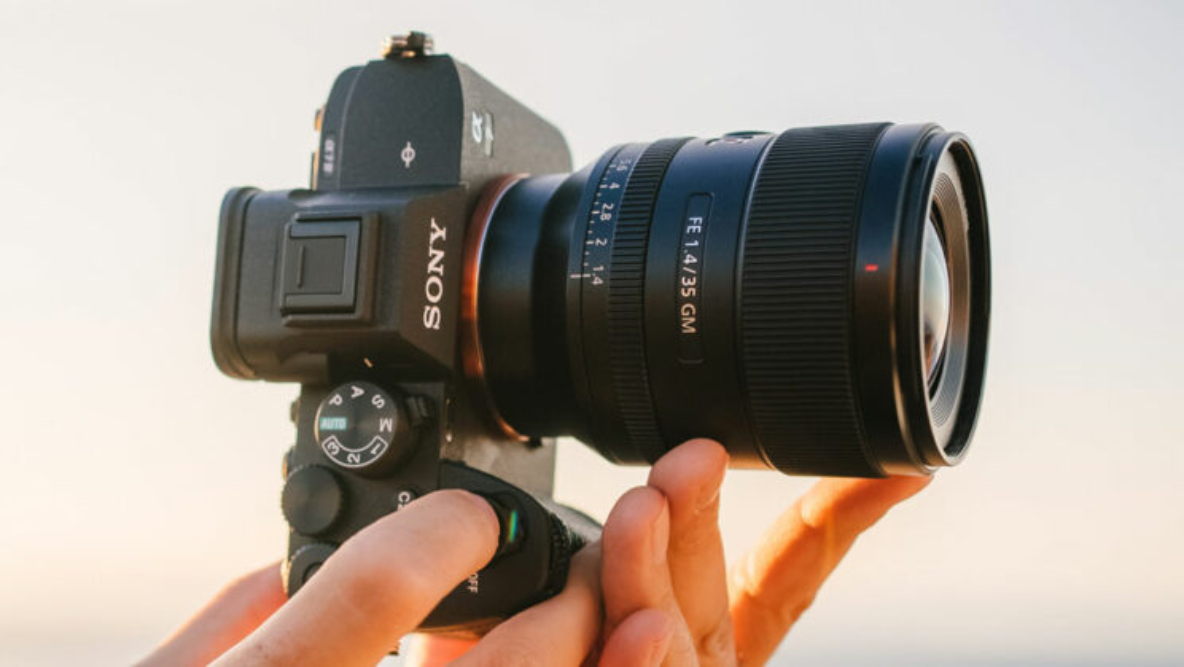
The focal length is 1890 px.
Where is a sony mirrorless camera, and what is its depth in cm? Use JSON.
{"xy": [594, 306], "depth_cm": 40.1}
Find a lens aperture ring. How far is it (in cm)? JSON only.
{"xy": [635, 298], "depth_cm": 39.6}
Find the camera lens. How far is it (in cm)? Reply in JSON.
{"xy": [740, 301], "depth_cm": 38.4}
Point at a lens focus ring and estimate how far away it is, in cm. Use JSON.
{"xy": [806, 300], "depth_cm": 37.6}
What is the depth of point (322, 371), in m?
0.411
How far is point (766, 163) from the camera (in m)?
0.396
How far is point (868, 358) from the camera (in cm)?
37.1
